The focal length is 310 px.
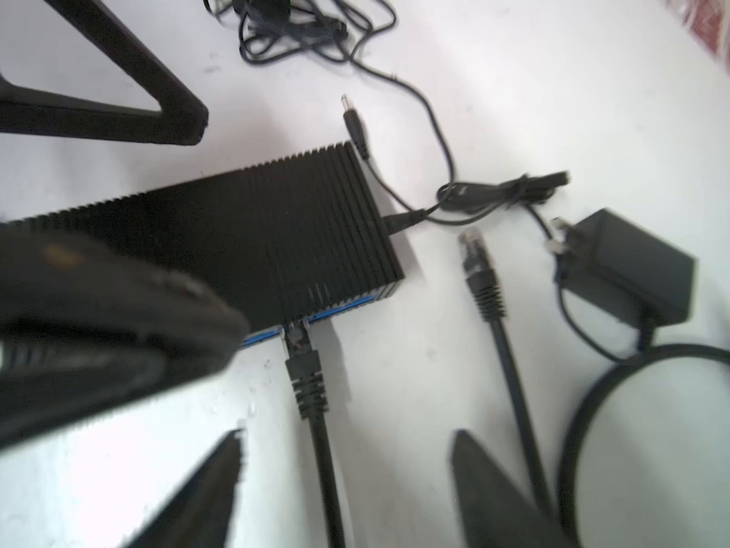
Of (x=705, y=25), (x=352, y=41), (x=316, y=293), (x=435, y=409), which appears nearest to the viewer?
(x=316, y=293)

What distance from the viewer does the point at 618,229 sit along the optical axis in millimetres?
154

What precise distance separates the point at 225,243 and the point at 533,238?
158mm

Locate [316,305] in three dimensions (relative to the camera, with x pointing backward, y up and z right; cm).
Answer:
(-11.7, -1.1, -1.9)

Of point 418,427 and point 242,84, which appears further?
point 242,84

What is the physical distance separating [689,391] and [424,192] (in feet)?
0.531

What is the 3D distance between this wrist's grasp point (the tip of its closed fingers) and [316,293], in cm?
5.0

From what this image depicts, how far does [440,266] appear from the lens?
16.0cm

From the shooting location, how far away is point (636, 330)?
0.554 ft

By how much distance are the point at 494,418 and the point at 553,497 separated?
0.036 meters

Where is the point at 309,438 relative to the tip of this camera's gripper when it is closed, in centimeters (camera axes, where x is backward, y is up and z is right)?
(-3.2, -1.4, -1.7)

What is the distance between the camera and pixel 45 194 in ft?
0.445

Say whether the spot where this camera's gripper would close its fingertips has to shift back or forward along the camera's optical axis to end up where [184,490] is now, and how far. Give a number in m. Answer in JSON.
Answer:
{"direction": "back", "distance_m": 0.027}

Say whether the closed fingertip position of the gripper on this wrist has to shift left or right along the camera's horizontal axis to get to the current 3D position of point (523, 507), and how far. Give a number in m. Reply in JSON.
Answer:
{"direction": "right", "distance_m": 0.040}

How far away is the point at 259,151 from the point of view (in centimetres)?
16.2

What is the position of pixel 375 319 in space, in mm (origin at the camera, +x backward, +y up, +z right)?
(-146, -20, 5)

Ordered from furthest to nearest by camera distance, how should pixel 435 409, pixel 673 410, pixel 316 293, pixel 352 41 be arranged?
pixel 352 41 → pixel 673 410 → pixel 435 409 → pixel 316 293

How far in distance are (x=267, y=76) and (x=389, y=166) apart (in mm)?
89

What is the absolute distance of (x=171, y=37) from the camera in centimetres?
17.4

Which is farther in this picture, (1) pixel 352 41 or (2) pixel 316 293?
(1) pixel 352 41

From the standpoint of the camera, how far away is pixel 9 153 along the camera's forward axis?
0.453 feet

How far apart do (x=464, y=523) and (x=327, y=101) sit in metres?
0.191

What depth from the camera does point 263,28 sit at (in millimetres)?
180

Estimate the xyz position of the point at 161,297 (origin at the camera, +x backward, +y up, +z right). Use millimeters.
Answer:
(-42, -3, -29)

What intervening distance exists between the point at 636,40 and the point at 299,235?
30.7 cm

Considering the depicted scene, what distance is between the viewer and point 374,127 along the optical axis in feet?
0.589

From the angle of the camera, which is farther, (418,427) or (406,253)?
(406,253)
